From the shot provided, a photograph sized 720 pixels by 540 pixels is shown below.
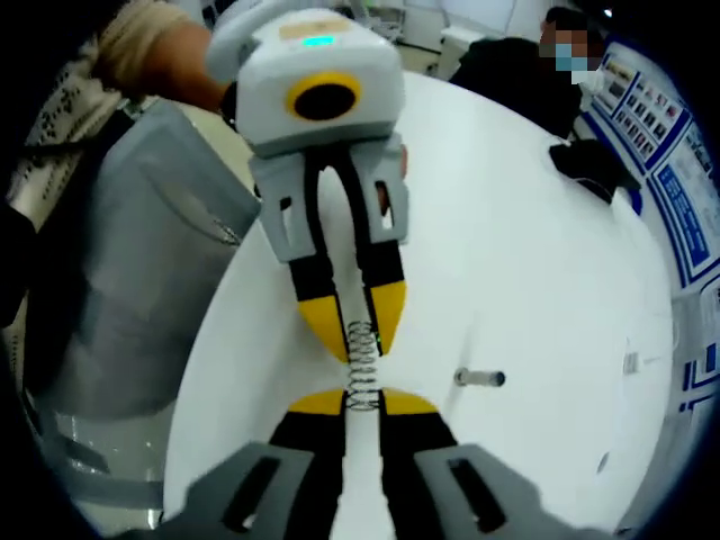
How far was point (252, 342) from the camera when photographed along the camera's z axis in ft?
0.593

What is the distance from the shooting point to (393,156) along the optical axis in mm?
111

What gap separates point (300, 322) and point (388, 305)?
92 mm

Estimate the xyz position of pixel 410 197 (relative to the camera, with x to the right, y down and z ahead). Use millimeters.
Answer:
(50, -87, 242)

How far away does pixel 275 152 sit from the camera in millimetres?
98

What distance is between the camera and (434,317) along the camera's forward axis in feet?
0.651

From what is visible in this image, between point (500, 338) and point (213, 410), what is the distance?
0.896 feet

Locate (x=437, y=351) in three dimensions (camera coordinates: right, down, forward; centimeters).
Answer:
(6.2, 6.2, 18.8)

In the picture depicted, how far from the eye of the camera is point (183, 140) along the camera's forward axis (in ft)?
0.434

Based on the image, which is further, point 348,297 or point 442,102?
point 442,102

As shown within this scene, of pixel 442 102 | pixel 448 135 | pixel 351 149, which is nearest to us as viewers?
pixel 351 149

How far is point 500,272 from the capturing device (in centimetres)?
21.8

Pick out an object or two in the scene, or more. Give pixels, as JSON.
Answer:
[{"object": "spring", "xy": [358, 362]}]

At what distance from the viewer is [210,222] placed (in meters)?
0.240

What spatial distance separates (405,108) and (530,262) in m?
0.303

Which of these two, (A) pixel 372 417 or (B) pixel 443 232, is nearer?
(A) pixel 372 417

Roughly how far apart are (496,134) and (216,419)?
1.815 feet

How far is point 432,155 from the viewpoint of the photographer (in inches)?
10.70
